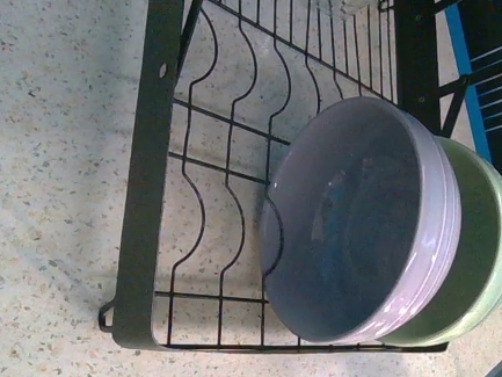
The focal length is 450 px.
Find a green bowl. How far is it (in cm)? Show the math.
Pixel: (485, 260)
Edges: (437, 344), (488, 163)
Apparent size = sqrt((488 - 437)^2 + (344 - 163)^2) = 188 px
Physical size ≈ 12.3 cm
Depth = focal length * physical size / apparent size = 450 * 12.3 / 188 = 29.4 cm
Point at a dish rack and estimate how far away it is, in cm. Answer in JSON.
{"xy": [147, 201], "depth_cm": 23.6}
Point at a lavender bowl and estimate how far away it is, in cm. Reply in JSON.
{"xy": [356, 217], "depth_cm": 32.1}
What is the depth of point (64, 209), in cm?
26.5
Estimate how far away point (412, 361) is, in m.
0.477
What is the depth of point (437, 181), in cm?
23.3
